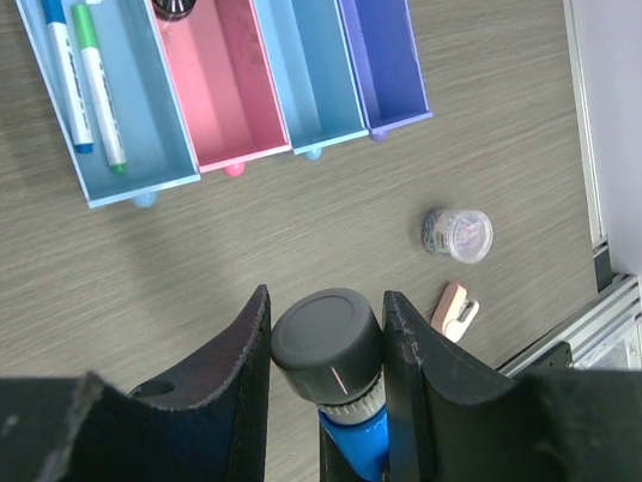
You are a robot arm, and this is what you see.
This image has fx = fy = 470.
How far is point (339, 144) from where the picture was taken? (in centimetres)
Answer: 47.7 cm
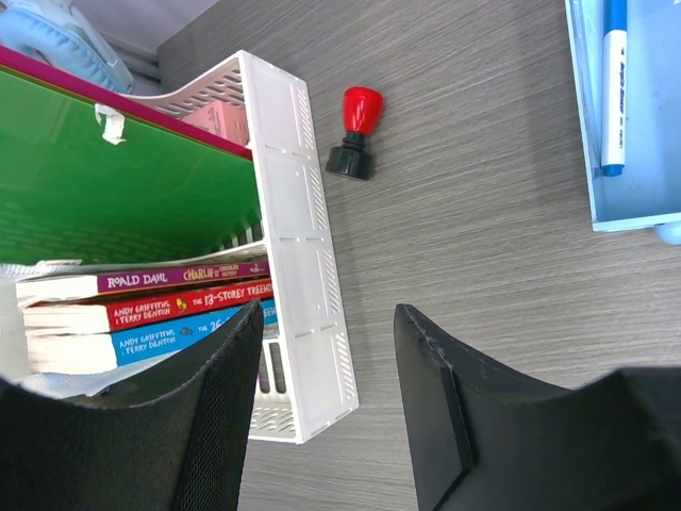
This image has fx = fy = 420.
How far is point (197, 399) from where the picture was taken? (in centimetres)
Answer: 7.4 cm
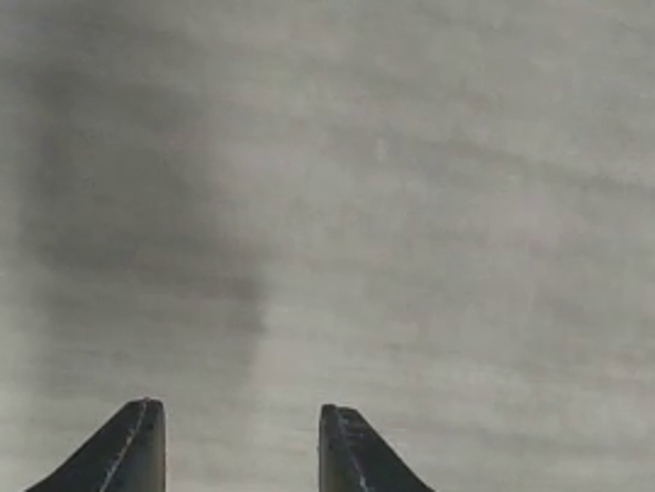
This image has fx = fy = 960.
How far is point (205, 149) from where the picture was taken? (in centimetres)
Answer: 17.3 cm
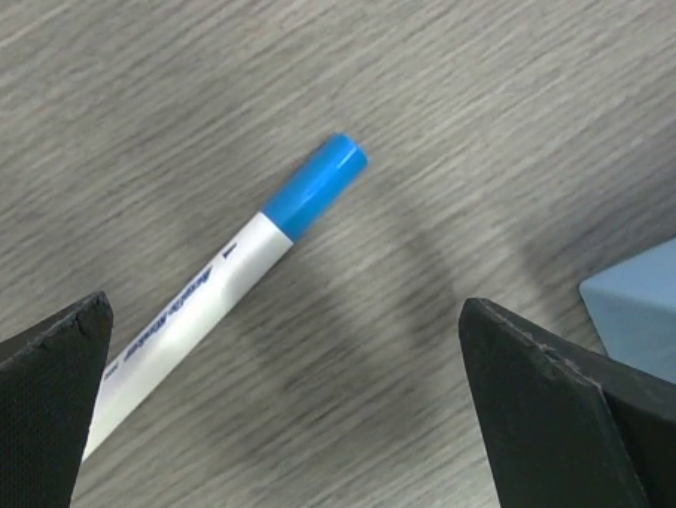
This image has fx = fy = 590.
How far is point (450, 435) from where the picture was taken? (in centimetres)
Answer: 16.7 cm
